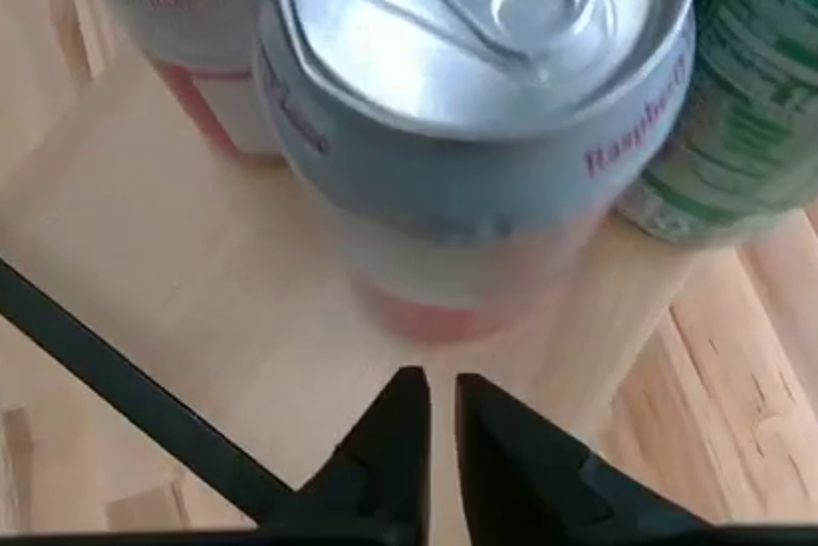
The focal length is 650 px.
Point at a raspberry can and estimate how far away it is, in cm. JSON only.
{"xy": [473, 116], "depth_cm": 7.8}
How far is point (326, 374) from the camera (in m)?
0.187
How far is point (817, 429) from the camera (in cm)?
31.8
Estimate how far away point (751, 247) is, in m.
0.341
